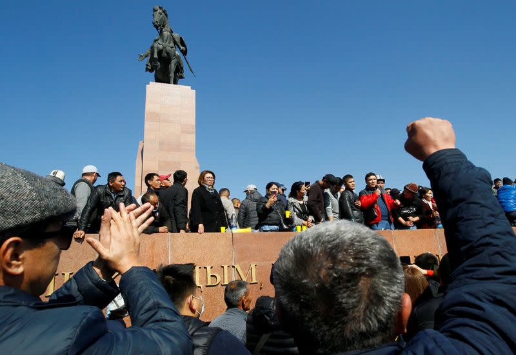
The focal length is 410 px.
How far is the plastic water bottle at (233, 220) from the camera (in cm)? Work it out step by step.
Edge pixels: (232, 213), (234, 229)
Real size ≈ 35.4 cm
Size in the image = √((234 − 232)² + (229 − 213)²) = 16 px
Distance = focal length × real size / size in the image = 410 × 35.4 / 16 = 907.1 cm
